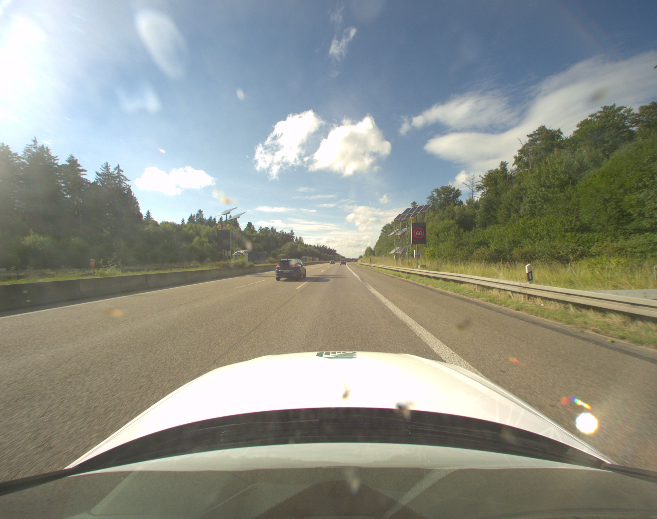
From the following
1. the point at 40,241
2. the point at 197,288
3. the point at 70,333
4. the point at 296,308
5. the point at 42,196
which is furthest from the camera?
the point at 42,196

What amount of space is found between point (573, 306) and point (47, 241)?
59.4m

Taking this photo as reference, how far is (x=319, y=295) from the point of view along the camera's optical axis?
10.6 metres

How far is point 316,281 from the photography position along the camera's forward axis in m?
17.8

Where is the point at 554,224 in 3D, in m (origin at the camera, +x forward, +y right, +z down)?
(26.63, 24.04, -3.61)

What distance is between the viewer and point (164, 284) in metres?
15.0

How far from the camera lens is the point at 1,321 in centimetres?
650

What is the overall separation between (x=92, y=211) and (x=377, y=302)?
99.0 m

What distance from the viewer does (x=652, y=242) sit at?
17953 millimetres

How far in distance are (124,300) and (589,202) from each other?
40.0 metres

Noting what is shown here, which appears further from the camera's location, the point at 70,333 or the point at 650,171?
the point at 650,171

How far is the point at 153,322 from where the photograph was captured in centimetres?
620

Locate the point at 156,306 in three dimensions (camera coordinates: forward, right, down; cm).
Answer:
(840, -605, 163)

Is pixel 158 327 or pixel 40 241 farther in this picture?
pixel 40 241

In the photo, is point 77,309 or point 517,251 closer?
point 77,309

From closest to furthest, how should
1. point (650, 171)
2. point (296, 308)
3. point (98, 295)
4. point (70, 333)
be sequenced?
1. point (70, 333)
2. point (296, 308)
3. point (98, 295)
4. point (650, 171)

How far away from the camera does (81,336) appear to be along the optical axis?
501 cm

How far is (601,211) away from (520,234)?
673cm

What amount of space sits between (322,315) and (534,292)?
19.9 ft

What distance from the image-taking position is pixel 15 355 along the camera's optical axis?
408 cm

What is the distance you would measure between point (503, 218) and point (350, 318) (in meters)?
46.5

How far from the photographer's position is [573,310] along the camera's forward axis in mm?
5901

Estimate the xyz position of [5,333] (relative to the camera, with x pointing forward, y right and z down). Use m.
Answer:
(5.31, -7.06, 1.61)
